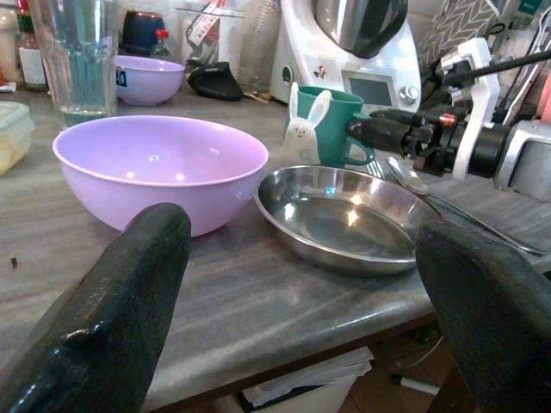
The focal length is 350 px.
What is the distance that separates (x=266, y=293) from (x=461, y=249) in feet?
0.530

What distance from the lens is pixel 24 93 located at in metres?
0.534

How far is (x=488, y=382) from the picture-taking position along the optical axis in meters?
0.072

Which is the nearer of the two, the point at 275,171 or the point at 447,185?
the point at 275,171

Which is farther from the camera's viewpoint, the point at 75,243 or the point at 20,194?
the point at 20,194

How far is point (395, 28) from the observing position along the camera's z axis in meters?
0.658

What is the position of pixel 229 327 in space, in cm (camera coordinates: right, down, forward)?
(-2.8, 7.0, 20.0)

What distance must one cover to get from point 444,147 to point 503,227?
13.6 cm

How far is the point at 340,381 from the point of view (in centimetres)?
78.7

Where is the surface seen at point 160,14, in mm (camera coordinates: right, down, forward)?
(-228, -372, 681)

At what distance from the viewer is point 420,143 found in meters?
0.310

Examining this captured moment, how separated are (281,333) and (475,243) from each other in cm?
14.4

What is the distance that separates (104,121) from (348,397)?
3.123 ft

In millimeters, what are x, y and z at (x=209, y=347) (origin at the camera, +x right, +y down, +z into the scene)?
(-36, 75, 186)

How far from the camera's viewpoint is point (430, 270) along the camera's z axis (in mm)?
94

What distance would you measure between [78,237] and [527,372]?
263 mm

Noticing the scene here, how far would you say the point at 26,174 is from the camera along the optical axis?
1.042ft

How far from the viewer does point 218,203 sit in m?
0.221

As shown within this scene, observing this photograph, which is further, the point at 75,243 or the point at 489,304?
the point at 75,243

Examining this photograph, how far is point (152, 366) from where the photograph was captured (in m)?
0.077

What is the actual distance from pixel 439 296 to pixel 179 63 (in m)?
0.746

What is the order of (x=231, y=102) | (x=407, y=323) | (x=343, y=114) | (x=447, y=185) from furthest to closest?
(x=231, y=102) → (x=447, y=185) → (x=343, y=114) → (x=407, y=323)

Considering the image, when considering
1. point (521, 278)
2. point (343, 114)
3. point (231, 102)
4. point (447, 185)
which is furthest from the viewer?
point (231, 102)
